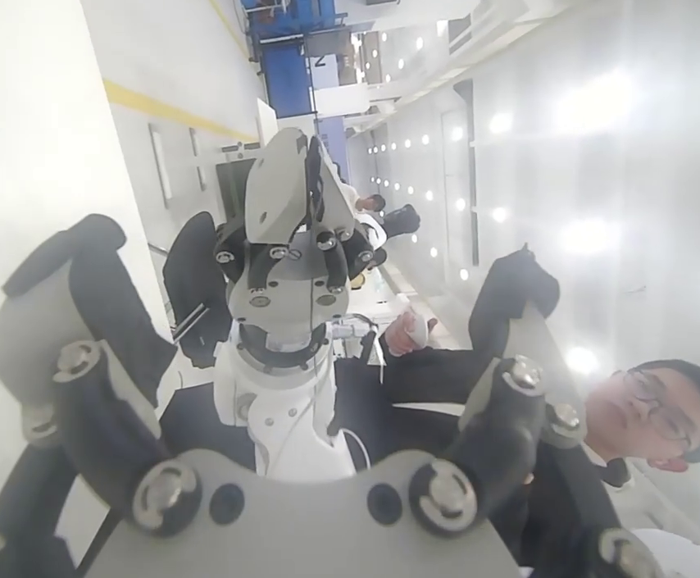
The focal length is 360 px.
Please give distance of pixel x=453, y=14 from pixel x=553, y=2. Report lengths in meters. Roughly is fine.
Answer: About 1.5 m
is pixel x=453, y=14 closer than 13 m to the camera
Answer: Yes
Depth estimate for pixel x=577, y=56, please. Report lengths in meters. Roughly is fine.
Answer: About 5.5 m
